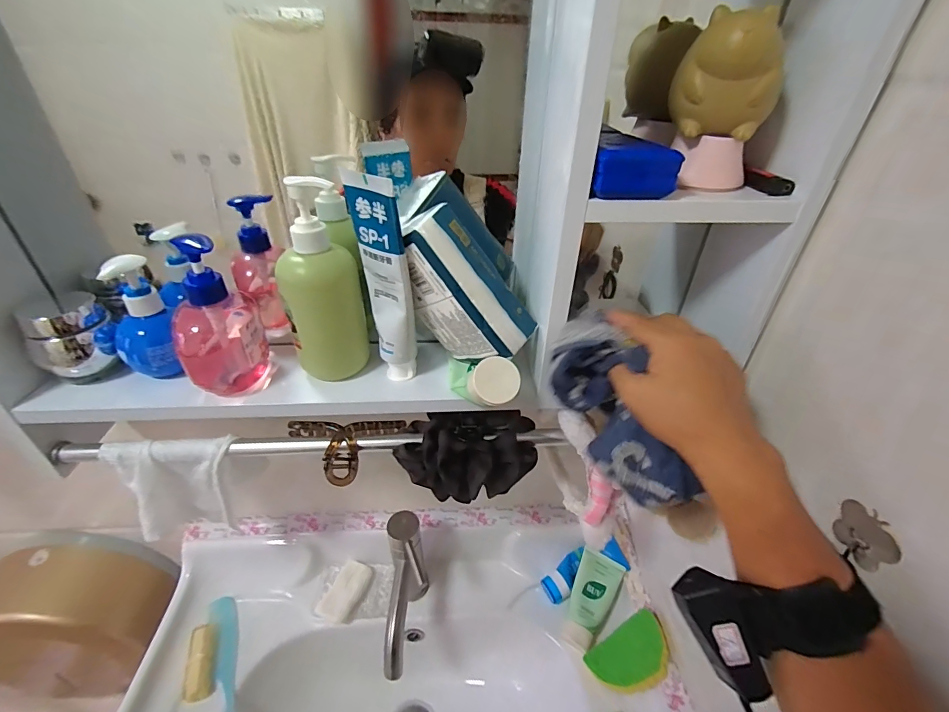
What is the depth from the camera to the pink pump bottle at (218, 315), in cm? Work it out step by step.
Edge pixels: (184, 234), (238, 395)
Actual size across the line of sight ≈ 15.7 cm
Size in pixels = √((238 - 184)² + (395 - 234)²) = 170 px
Focal length ≈ 420 px
Depth = focal length × actual size / size in pixels = 420 × 15.7 / 170 = 38.8 cm
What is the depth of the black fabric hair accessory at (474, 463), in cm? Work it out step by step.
Edge pixels: (396, 460), (538, 455)
Actual size across the line of sight ≈ 15.0 cm
Size in pixels = √((538 - 396)² + (460 - 455)²) = 142 px
Depth = focal length × actual size / size in pixels = 420 × 15.0 / 142 = 44.4 cm
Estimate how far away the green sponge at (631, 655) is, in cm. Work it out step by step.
Edge pixels: (590, 671), (658, 617)
Actual size across the line of sight ≈ 11.5 cm
Size in pixels = √((658 - 590)² + (671 - 617)²) = 87 px
Depth = focal length × actual size / size in pixels = 420 × 11.5 / 87 = 55.5 cm
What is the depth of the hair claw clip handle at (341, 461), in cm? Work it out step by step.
Edge pixels: (342, 428), (342, 487)
Actual size across the line of sight ≈ 6.1 cm
Size in pixels = 487 - 428 = 59 px
Depth = focal length × actual size / size in pixels = 420 × 6.1 / 59 = 43.4 cm
